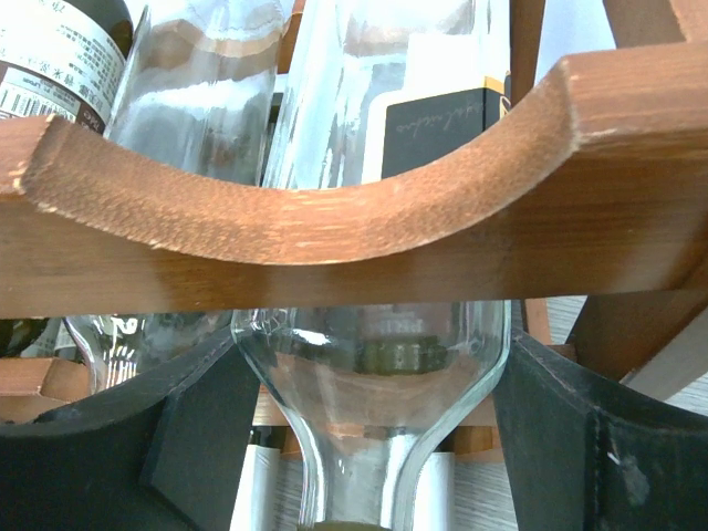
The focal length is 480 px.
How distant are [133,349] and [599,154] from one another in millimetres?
164

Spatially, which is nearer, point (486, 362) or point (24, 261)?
point (24, 261)

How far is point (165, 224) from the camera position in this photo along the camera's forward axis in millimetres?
72

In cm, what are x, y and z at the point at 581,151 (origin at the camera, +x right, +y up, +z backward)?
(2.5, 1.2, -5.0)

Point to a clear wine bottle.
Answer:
[367,387]

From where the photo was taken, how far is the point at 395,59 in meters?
0.12

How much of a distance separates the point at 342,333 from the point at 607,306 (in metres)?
0.07

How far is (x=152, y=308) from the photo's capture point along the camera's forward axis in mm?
89

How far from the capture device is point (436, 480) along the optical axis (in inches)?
9.17

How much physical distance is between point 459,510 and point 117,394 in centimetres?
22.9

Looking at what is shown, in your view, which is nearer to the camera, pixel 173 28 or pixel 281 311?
pixel 281 311

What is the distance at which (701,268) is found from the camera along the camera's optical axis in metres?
0.07

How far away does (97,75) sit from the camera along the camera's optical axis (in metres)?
0.25

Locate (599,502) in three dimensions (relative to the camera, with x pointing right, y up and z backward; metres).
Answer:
(0.038, -0.037, -0.071)

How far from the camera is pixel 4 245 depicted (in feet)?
0.24

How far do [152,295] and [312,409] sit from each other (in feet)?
0.15

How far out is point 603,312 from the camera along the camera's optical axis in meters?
0.12

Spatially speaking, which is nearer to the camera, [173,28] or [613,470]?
[613,470]
